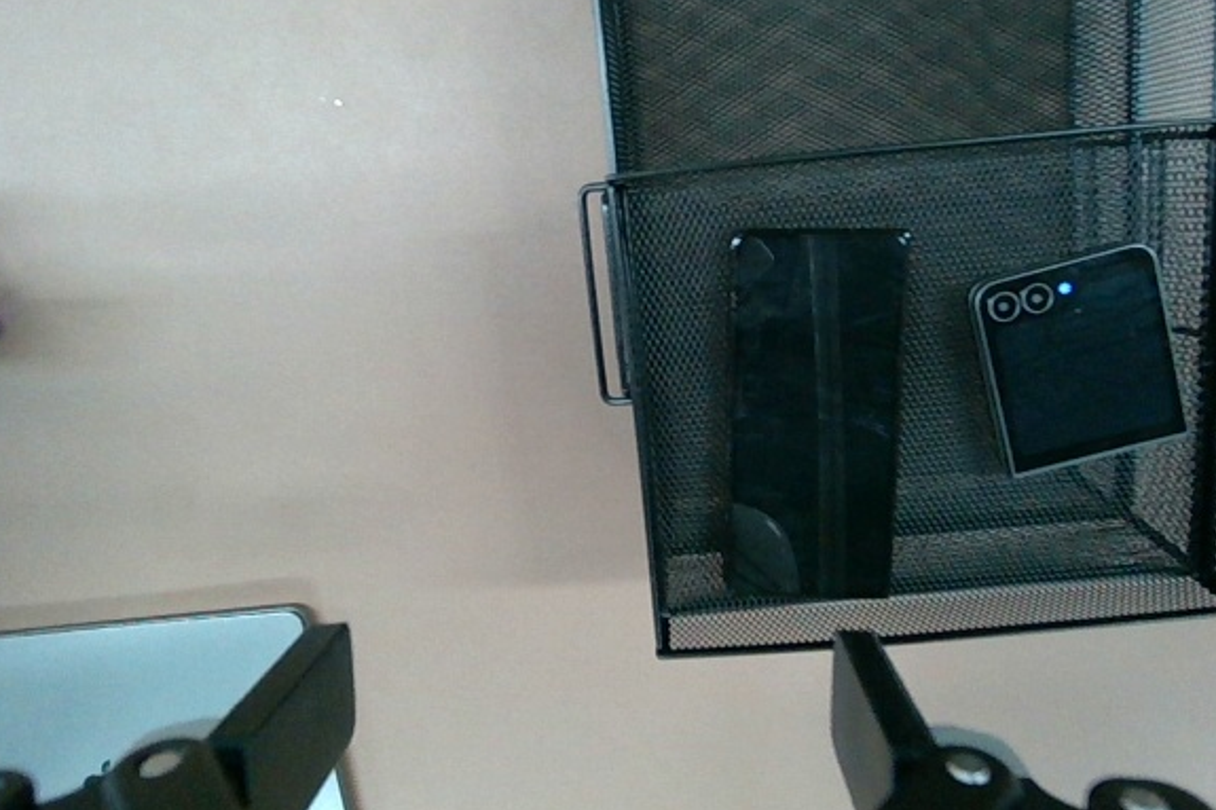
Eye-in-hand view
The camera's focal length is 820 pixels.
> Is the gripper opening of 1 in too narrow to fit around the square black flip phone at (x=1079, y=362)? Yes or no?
Yes
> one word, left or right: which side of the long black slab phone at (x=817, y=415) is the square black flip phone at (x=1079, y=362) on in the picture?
Right
